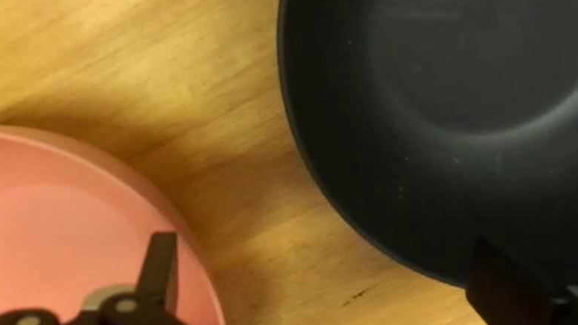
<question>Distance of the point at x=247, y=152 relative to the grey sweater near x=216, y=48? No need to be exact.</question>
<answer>I can't answer that: there isn't a grey sweater in the photo.</answer>
